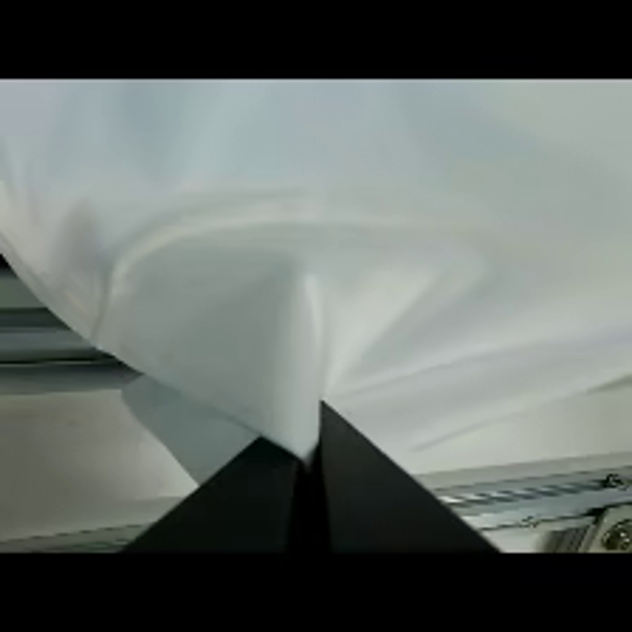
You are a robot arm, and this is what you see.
Comparing the spot at pixel 630,520 and the spot at pixel 26,416, the smaller distance from the camera belongs to the spot at pixel 26,416.
The distance from the spot at pixel 624,435 to the spot at pixel 630,520 is 0.067 m.
The camera is separated from the spot at pixel 624,435 by 0.328 m.
